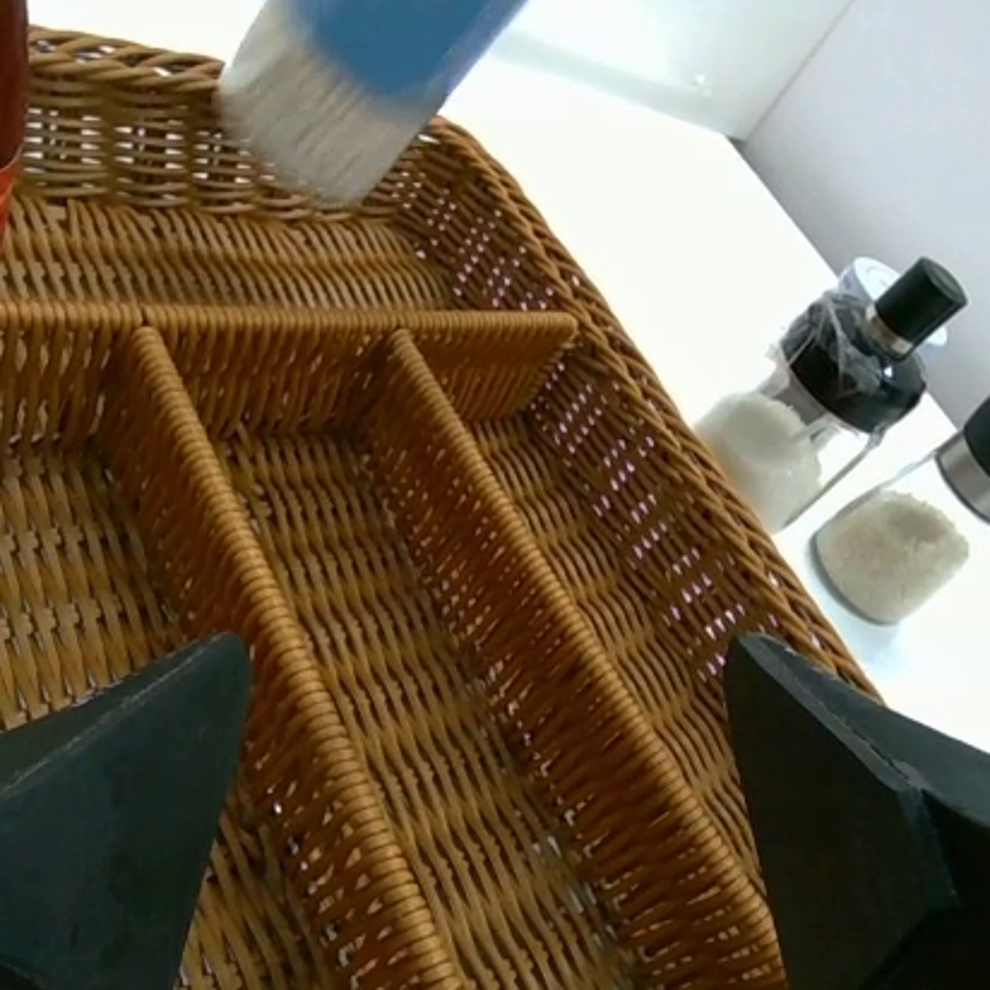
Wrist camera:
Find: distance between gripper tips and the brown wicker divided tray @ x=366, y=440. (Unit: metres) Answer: 0.190
